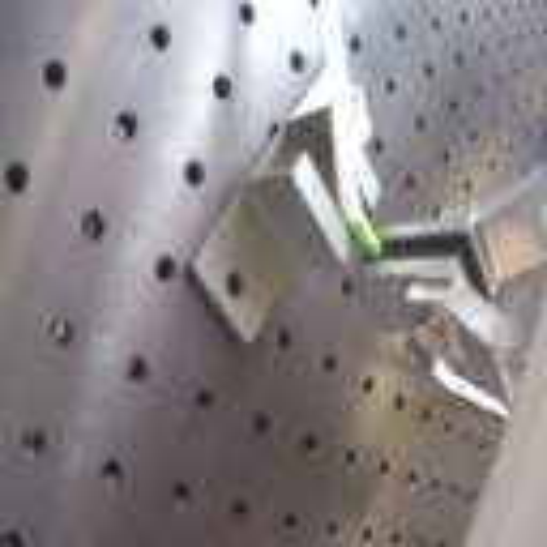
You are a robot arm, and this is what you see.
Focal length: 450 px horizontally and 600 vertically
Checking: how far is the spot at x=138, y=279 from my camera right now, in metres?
0.128 m
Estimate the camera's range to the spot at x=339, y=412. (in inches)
7.0 in
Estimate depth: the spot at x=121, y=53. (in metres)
0.122 m
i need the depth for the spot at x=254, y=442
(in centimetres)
15.3 cm
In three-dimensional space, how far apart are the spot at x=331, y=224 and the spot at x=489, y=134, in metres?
0.174 m
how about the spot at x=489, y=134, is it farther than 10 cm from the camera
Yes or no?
Yes
